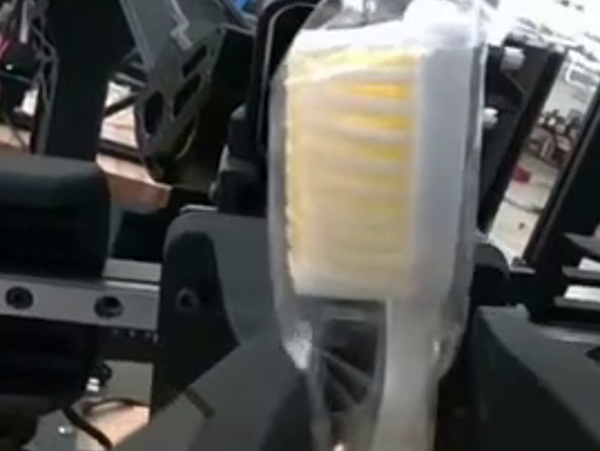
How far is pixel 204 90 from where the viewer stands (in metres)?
0.279

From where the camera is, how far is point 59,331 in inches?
7.19

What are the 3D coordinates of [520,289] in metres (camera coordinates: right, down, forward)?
(0.057, 0.016, 0.185)

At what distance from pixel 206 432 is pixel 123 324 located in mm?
113

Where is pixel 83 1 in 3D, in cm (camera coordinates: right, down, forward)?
(-14.1, -14.7, 47.8)

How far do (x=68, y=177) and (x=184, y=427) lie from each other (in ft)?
0.368

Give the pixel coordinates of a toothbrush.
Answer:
(375, 150)

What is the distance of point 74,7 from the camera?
476mm

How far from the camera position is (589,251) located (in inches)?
6.89

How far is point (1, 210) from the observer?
0.169 m

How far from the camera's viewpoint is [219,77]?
0.274 metres

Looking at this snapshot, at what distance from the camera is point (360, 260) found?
0.283 ft

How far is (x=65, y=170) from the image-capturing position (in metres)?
0.170

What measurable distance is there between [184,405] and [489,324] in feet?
0.147
